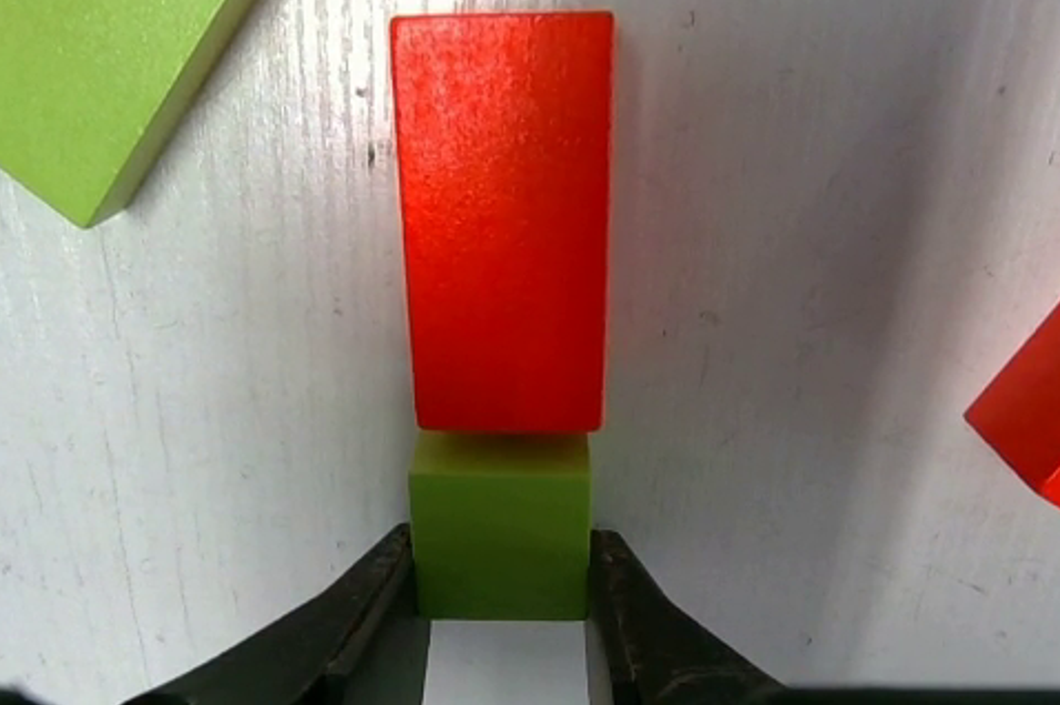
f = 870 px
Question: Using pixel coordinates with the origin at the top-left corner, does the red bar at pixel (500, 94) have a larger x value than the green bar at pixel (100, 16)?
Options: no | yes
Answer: yes

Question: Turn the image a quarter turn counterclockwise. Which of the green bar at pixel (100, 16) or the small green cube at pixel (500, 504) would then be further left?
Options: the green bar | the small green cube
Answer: the green bar

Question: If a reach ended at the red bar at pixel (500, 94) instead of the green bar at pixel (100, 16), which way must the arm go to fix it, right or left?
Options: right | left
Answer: left

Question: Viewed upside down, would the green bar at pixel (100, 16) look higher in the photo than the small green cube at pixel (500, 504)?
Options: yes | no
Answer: no

